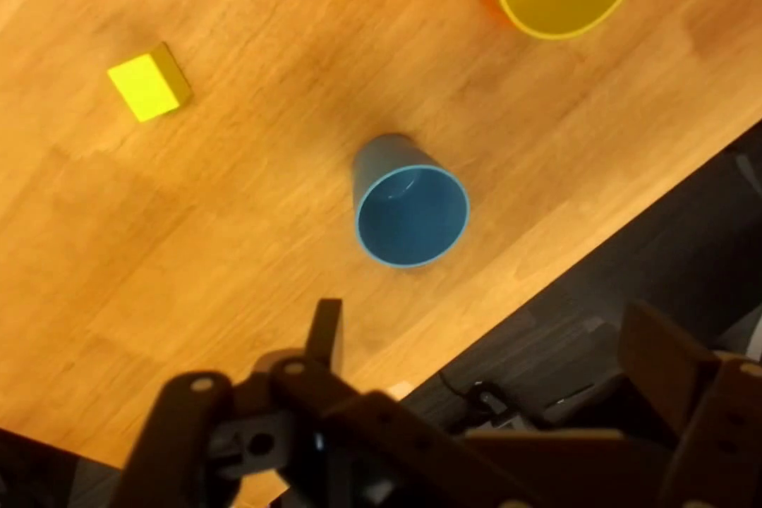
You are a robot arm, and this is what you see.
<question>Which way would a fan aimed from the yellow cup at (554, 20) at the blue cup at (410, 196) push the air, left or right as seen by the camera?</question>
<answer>left</answer>
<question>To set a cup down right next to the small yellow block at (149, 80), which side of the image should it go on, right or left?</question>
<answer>left</answer>
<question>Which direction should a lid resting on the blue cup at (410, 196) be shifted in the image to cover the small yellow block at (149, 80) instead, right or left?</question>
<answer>left</answer>
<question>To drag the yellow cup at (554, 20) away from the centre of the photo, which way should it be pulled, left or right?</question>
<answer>right</answer>
